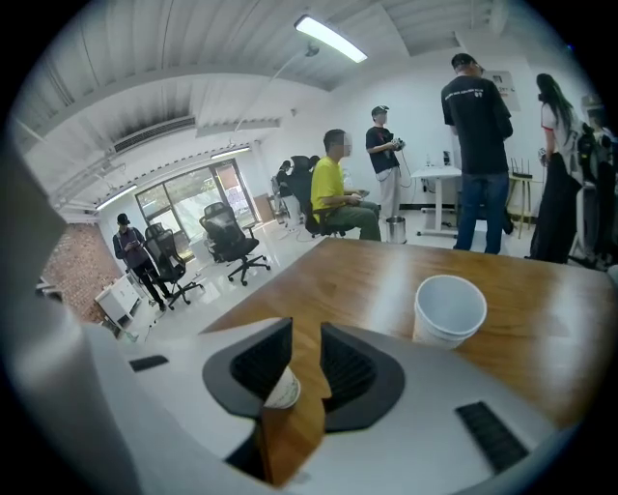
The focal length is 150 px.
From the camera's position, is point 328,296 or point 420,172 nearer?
point 328,296

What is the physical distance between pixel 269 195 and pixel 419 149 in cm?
466.8

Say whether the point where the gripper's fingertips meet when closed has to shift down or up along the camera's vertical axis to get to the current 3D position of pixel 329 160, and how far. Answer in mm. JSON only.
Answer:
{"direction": "up", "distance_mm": 798}

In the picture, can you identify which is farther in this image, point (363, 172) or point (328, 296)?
point (363, 172)

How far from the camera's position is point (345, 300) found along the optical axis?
10.96 inches

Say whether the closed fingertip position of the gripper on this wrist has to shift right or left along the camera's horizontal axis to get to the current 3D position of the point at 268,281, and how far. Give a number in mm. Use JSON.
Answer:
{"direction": "left", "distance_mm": 110}

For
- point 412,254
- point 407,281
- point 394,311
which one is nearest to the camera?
point 394,311

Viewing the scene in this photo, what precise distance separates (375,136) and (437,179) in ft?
3.193

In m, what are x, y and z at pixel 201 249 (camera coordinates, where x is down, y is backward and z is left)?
(0.099, -3.119, 2.635)

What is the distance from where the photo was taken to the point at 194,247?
303.9 cm

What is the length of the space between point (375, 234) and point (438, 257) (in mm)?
1014

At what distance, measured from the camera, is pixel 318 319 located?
256 millimetres

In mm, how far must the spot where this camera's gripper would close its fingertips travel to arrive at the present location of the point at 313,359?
147

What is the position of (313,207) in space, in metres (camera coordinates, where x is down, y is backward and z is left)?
(-0.366, -1.352, -0.048)

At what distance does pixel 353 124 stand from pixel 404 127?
0.966 meters

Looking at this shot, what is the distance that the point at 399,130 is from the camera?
6.009ft

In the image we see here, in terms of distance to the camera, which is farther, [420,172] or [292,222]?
[292,222]

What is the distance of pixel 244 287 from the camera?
1787mm

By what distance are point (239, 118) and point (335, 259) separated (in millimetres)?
4048

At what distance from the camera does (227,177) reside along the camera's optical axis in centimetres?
433.2

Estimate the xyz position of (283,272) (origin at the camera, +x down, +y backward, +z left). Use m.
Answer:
(0.081, -0.441, 0.077)

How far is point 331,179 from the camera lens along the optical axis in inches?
46.01

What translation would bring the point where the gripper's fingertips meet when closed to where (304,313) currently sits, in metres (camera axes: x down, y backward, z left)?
(0.085, -0.173, 0.000)

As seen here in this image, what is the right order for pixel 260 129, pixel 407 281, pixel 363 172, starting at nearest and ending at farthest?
1. pixel 407 281
2. pixel 363 172
3. pixel 260 129

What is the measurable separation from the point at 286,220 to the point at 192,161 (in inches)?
136.67

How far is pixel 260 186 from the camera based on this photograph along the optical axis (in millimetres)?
4932

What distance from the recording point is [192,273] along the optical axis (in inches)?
110.37
